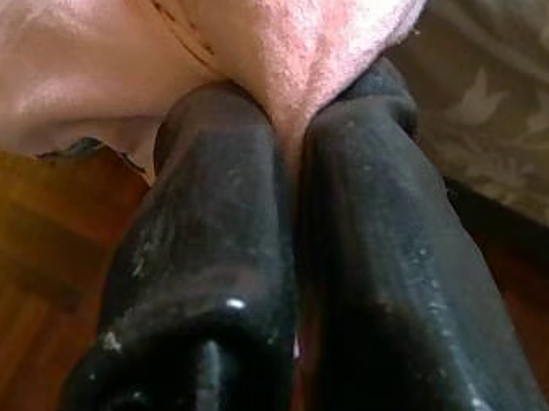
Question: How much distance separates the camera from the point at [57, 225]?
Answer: 677 millimetres.

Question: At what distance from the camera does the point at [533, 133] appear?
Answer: 463 millimetres.

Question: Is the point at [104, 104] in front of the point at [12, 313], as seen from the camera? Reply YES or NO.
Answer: YES.

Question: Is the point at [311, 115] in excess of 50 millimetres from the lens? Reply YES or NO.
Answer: YES.

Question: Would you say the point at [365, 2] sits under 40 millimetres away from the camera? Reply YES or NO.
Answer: NO.

